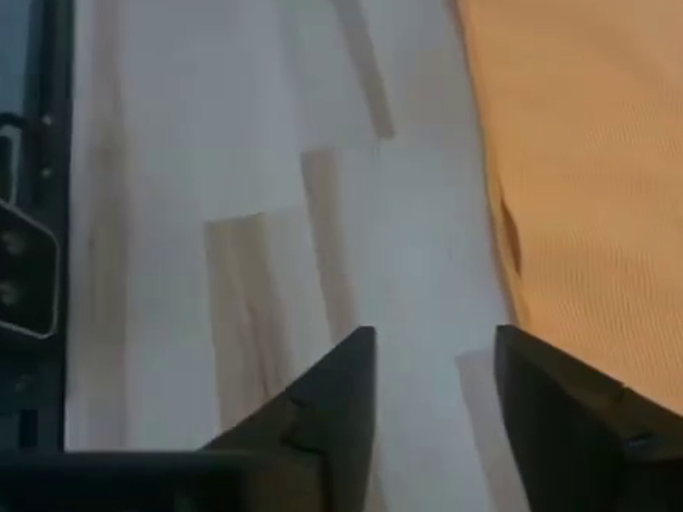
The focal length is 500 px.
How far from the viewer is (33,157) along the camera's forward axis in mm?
227

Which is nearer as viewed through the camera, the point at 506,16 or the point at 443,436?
the point at 443,436

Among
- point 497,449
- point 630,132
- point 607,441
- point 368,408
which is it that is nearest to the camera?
point 607,441

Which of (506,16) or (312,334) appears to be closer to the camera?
(312,334)

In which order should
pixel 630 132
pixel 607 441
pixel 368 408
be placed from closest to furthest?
pixel 607 441 → pixel 368 408 → pixel 630 132

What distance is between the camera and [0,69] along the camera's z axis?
24.9 cm

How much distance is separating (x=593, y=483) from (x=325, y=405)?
0.120 ft

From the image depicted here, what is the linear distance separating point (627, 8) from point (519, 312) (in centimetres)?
18.3

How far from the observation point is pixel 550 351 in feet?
0.287

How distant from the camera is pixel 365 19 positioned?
0.252m

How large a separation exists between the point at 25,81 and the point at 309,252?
0.527ft

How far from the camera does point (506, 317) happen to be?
0.189 m

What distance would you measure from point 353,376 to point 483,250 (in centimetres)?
13.5

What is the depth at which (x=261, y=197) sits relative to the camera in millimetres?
214

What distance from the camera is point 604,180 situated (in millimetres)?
209

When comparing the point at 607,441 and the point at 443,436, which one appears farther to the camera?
the point at 443,436

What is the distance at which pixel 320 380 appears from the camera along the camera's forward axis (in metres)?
0.077

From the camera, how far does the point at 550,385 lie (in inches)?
2.91

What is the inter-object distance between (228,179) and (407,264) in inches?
3.32

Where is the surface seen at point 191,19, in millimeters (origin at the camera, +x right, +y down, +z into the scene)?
(-74, -118, 257)

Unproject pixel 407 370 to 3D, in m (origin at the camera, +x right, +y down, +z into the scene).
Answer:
(0.024, 0.042, 0.184)

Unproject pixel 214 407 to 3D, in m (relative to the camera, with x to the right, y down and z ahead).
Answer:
(-0.044, 0.054, 0.182)

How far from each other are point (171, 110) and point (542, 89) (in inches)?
6.77
